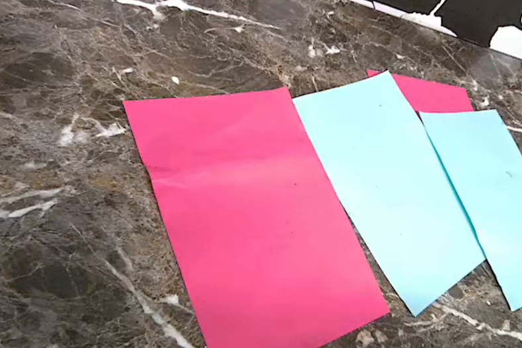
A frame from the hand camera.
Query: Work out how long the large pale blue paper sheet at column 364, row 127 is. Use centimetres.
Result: 21.3 cm
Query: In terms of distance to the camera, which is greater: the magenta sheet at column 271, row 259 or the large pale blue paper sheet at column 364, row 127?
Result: the large pale blue paper sheet
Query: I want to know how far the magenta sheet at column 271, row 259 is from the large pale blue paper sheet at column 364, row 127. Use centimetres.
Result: 17.7 cm
